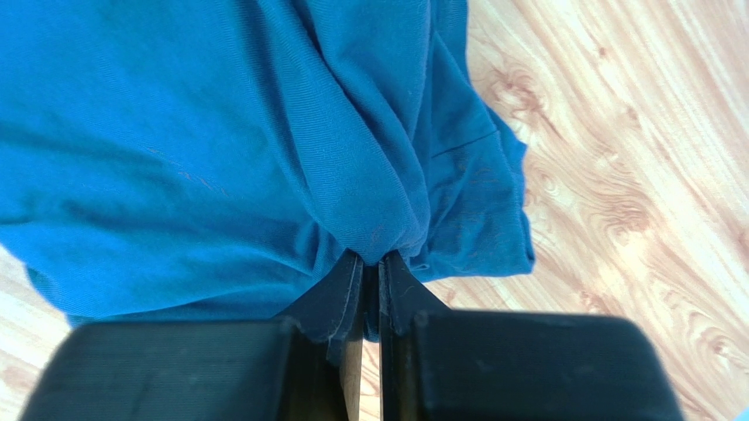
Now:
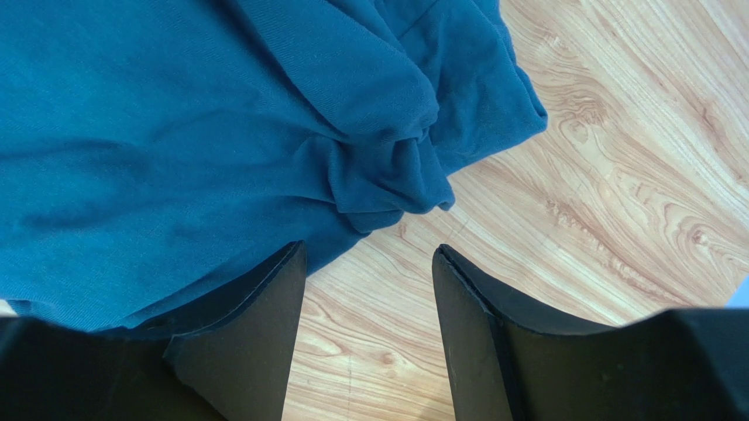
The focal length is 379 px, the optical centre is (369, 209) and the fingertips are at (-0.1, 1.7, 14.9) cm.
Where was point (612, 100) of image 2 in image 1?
[656, 213]
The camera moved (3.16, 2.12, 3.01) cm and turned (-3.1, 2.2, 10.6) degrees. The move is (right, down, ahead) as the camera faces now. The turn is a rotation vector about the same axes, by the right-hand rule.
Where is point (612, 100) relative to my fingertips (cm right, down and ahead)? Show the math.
In image 1: (656, 213)
Lens distortion: small
Corrected for the turn = (656, 213) rotated by (3.1, -2.2, -10.6) degrees = (629, 142)
Shift in y = 142 - 100 = 42 px
Pixels from centre = 142 - 209 = -67 px
Depth = (focal length * move down - pixels from centre * move ahead) / shift = (379 * 2.12 - (-67) * 3.01) / 42 = (803.48 - (-201.67)) / 42 = 1005.15 / 42 = 23.9 cm
Right of the camera ~ 15.6 cm
Down from the camera ~ -6.9 cm
From the fingertips = (right, down, depth) - fingertips = (15.6, -6.9, 23.9) - (-0.1, 1.7, 14.9) = (15.7, -8.6, 9.0) cm
Between the fingers? no
